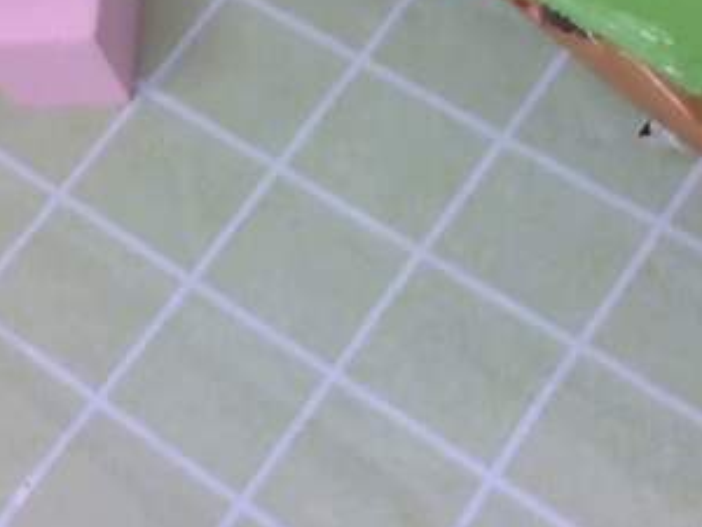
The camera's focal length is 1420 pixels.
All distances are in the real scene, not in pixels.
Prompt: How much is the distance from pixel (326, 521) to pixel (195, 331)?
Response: approx. 62 millimetres

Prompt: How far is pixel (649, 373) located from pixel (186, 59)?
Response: approx. 159 millimetres

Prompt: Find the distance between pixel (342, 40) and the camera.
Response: approx. 406 millimetres

